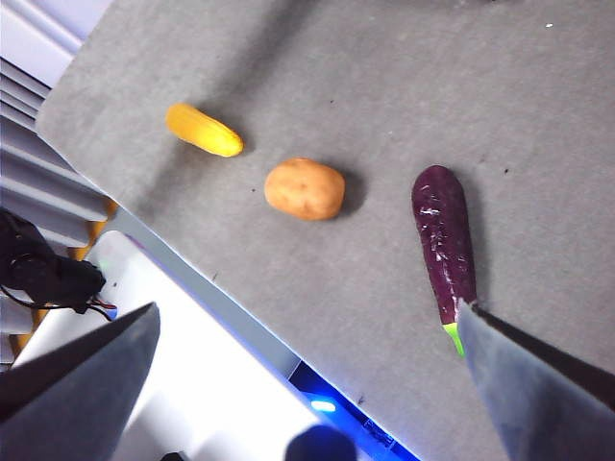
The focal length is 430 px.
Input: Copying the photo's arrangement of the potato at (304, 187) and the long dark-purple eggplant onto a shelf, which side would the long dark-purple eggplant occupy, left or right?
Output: right
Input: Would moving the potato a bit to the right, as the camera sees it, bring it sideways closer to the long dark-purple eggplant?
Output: yes
